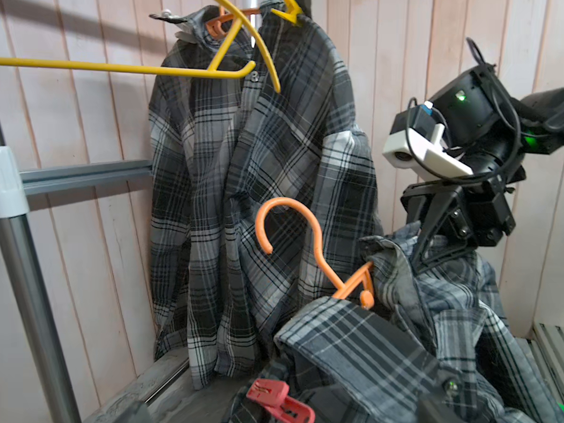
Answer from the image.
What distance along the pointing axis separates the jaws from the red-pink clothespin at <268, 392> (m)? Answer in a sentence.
Along the tool axis, the red-pink clothespin at <268, 392> sits beyond the tool tip by 0.077 metres.
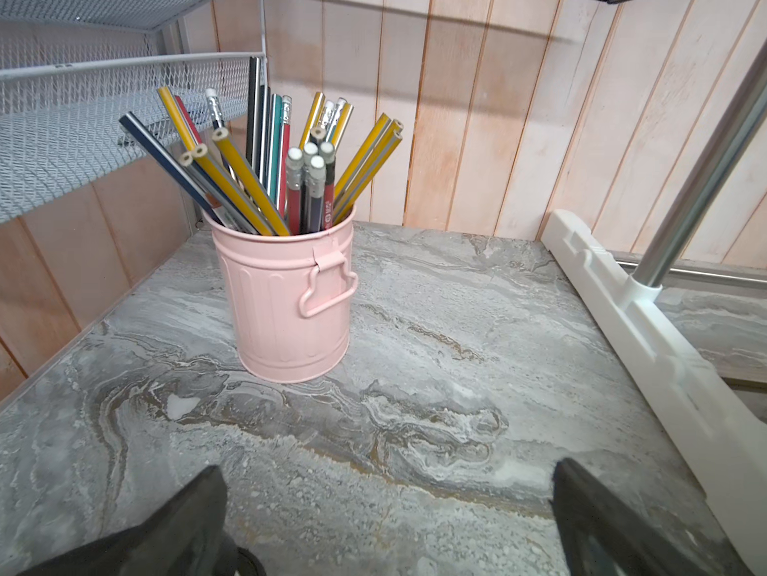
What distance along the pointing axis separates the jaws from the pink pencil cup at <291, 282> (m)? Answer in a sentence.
Along the tool axis, the pink pencil cup at <291, 282> sits beyond the tool tip by 0.116 metres.
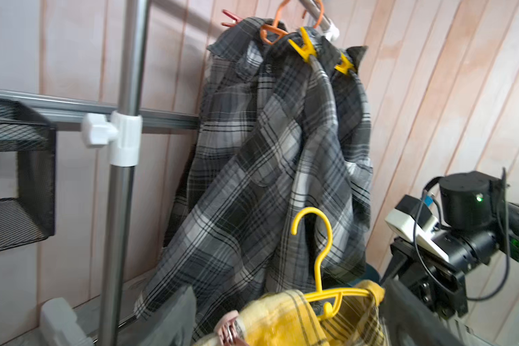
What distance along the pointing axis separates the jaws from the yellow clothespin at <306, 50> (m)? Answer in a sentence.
Along the tool axis, the yellow clothespin at <306, 50> sits beyond the tool tip by 0.278 metres.
